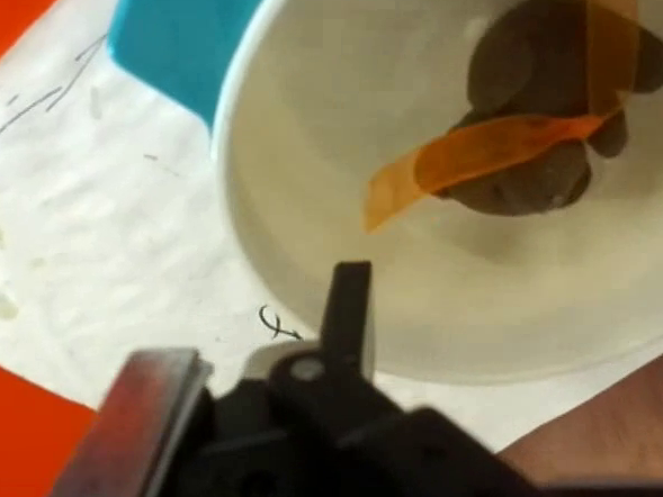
[request] Check whether the camera can see a white paper sheet.
[reply] yes
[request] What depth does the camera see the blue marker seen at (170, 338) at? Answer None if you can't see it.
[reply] None
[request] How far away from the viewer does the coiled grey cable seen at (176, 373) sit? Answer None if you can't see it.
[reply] None
[request] Please estimate how far pixel (401, 441) lies from pixel (611, 207).
[reply] About 13 cm apart.
